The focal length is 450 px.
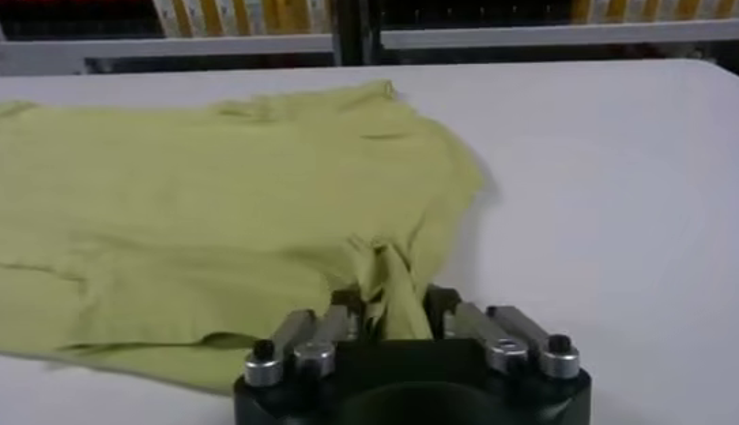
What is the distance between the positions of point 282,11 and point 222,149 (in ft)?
2.526

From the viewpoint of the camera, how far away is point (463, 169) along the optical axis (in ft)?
1.133

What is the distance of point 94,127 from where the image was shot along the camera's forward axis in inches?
17.97

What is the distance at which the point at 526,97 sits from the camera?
18.40 inches

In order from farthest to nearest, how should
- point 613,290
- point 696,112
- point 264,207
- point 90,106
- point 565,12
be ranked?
point 565,12 → point 90,106 → point 696,112 → point 264,207 → point 613,290

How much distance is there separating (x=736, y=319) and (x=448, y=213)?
164 mm

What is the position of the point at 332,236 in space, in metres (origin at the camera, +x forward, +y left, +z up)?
(0.291, 0.023, -0.015)

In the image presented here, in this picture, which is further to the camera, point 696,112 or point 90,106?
point 90,106

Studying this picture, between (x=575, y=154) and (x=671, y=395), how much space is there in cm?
22.0

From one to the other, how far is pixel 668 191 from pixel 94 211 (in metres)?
0.419

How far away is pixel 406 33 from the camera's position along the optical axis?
3.284 feet

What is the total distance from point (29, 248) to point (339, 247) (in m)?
0.208

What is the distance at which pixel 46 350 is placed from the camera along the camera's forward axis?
23.1 centimetres

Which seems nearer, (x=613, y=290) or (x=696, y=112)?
(x=613, y=290)

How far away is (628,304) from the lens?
0.765 feet

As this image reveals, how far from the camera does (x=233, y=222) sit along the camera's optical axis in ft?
1.031

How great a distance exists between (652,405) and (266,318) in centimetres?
19.2

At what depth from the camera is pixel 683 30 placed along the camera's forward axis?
93.1cm

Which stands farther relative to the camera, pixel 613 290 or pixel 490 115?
pixel 490 115

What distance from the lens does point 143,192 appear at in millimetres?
355

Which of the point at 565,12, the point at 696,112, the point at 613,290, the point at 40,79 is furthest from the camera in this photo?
the point at 565,12

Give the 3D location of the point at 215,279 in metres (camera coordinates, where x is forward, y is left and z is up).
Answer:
(0.256, 0.086, -0.037)

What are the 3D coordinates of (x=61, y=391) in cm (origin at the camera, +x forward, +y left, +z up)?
(21.3, 14.2, -8.2)
